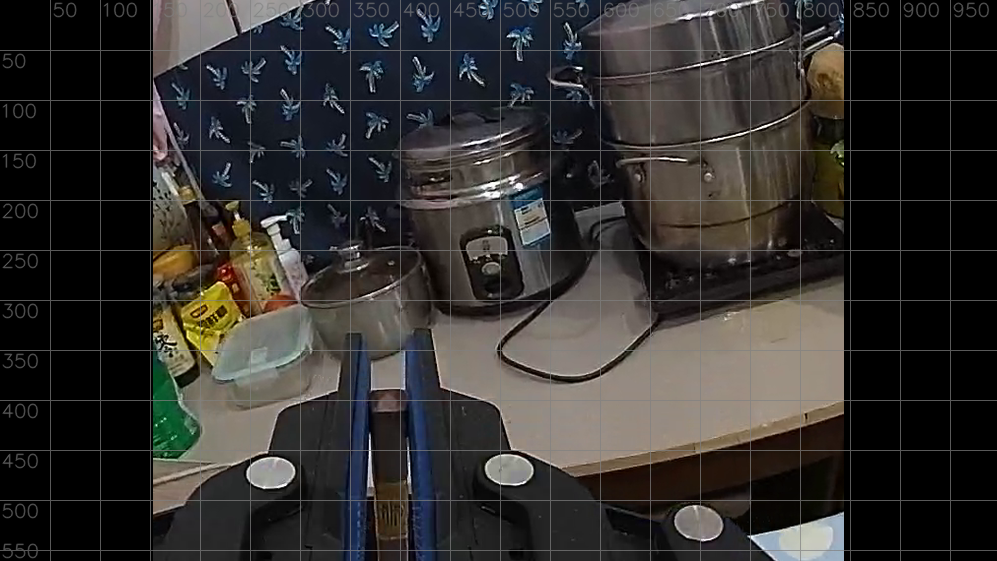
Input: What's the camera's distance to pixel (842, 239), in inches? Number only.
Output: 28
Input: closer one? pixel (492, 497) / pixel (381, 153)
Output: pixel (492, 497)
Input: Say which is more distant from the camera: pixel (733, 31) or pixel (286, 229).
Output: pixel (286, 229)
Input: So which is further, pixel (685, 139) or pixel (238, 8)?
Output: pixel (238, 8)
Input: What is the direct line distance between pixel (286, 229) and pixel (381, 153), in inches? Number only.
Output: 11
